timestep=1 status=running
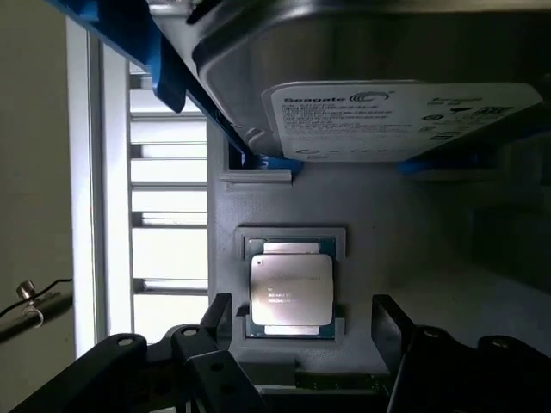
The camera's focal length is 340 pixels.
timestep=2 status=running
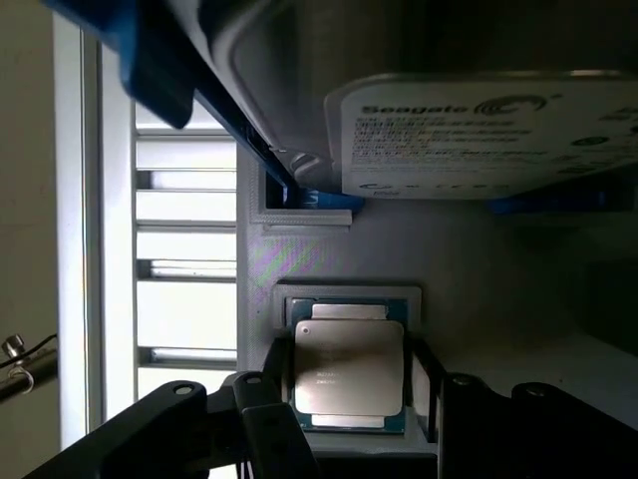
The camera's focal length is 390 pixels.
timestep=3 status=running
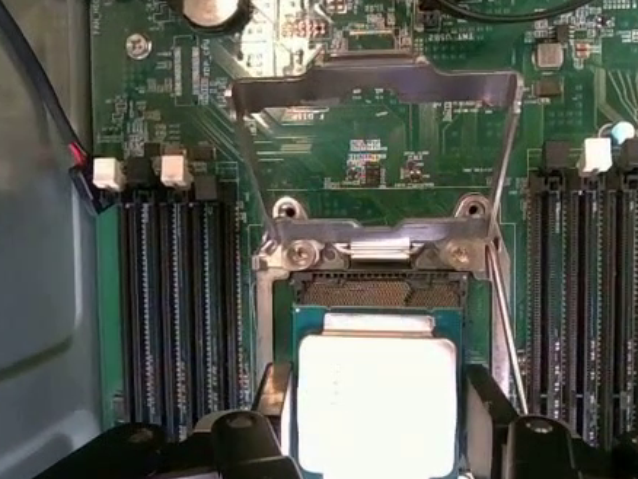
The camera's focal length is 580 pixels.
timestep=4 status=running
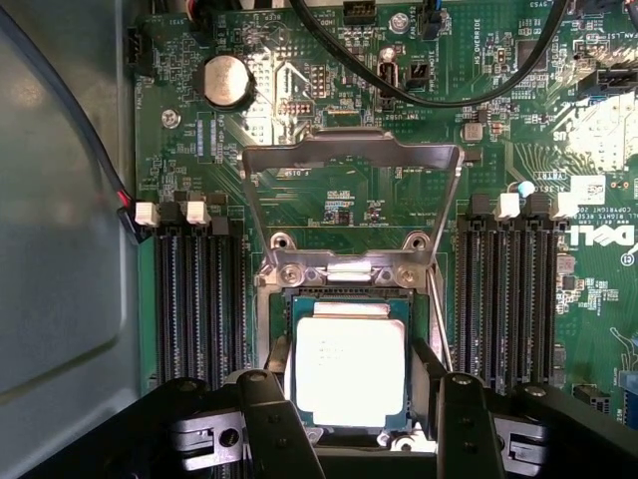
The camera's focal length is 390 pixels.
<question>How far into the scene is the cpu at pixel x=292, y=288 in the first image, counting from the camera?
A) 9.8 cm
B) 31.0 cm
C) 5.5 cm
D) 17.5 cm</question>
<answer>D</answer>
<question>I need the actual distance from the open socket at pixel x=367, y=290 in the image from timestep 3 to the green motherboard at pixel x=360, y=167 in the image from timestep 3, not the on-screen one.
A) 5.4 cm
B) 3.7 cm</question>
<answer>B</answer>
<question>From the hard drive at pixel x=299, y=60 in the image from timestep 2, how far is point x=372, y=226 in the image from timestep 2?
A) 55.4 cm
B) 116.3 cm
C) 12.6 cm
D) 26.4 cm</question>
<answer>C</answer>
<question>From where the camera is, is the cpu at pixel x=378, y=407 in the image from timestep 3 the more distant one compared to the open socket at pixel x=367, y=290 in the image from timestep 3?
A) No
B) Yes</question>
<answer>A</answer>
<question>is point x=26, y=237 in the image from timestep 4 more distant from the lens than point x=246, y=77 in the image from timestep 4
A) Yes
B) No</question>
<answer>B</answer>
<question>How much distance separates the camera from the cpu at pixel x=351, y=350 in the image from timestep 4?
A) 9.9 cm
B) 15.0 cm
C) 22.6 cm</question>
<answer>B</answer>
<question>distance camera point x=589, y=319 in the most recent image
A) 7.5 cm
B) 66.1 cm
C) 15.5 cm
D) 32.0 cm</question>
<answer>C</answer>
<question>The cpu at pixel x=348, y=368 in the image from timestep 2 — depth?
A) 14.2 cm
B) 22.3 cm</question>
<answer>A</answer>
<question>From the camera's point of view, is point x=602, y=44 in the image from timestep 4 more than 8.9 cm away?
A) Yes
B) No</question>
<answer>A</answer>
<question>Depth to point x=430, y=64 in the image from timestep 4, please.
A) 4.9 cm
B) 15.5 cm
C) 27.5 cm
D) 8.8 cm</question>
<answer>B</answer>
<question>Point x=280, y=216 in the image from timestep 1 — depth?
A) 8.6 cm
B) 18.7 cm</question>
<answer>B</answer>
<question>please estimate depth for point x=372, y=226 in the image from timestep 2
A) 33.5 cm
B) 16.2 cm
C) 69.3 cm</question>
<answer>B</answer>
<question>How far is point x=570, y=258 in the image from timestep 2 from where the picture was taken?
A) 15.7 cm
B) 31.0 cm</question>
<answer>A</answer>
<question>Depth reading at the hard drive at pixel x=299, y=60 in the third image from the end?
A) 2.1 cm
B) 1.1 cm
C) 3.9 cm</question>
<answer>C</answer>
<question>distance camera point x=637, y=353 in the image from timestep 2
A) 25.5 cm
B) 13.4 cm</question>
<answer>B</answer>
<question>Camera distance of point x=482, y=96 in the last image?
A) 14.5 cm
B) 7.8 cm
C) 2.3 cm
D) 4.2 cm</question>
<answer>A</answer>
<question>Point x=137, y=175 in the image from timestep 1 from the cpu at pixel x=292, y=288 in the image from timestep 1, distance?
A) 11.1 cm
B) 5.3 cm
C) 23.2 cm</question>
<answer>A</answer>
